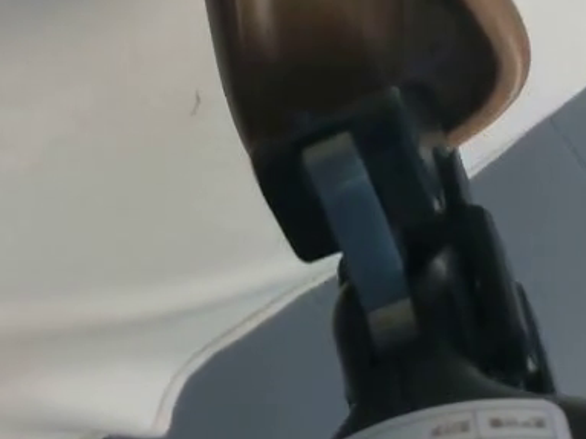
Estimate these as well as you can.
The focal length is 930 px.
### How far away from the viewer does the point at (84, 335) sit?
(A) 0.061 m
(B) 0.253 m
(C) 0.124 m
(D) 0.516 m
D

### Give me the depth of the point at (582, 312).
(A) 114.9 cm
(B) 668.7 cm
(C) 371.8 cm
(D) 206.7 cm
A

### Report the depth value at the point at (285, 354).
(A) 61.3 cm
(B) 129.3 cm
B

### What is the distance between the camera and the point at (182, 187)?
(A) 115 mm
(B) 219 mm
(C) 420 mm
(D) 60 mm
C

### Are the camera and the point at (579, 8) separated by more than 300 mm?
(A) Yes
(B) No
A

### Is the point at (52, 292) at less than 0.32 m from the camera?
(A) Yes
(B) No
B

